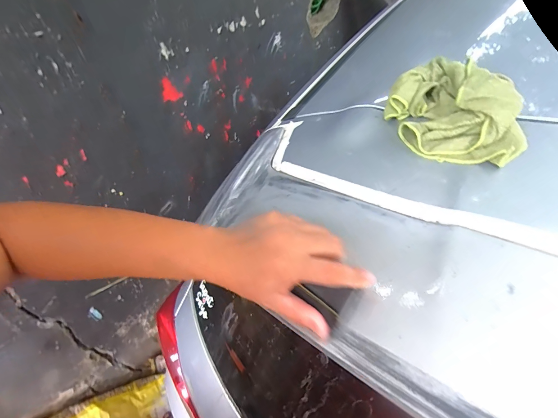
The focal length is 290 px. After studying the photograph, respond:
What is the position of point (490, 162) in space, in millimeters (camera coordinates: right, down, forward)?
(239, -52, 327)

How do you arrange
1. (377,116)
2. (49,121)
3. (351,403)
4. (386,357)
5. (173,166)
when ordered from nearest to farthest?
(386,357) → (351,403) → (377,116) → (49,121) → (173,166)

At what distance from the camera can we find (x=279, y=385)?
0.47m

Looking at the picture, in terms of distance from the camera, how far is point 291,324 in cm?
28.7

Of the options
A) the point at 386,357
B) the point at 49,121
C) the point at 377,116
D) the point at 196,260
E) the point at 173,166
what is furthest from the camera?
the point at 173,166

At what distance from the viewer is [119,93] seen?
91.4 cm

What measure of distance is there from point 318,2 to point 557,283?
1.65 meters

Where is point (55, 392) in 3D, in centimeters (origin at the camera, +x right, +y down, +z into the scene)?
(-87.7, 72.0, 113.9)

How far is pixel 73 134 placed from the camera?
0.88 m

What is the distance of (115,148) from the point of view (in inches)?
38.32

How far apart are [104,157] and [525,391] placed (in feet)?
3.67

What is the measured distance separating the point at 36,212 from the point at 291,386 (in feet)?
1.36

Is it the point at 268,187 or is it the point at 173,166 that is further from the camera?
the point at 173,166

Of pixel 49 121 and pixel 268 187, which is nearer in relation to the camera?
pixel 268 187

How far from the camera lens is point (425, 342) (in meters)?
0.26

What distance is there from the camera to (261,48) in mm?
1305

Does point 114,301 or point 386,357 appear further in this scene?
point 114,301

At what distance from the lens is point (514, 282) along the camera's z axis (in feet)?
0.85

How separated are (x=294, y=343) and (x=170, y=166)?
97.0 cm

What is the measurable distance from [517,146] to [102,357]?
159.0cm

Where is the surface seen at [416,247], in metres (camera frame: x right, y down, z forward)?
(0.147, 0.041, 0.309)

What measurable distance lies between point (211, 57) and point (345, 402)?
1168 mm

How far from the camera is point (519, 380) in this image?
22.6 cm
